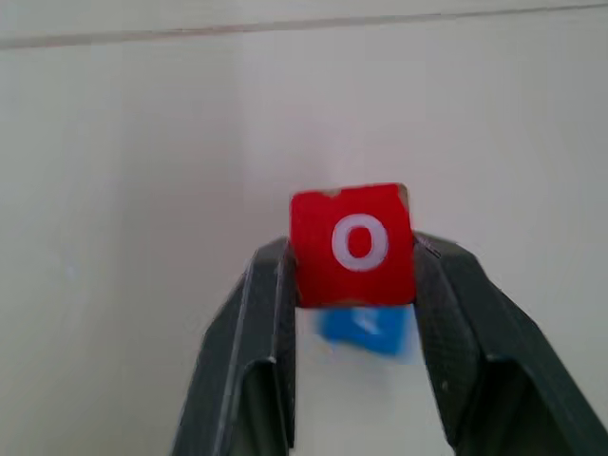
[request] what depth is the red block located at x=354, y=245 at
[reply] 9.7 cm
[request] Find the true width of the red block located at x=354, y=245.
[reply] 3.1 cm
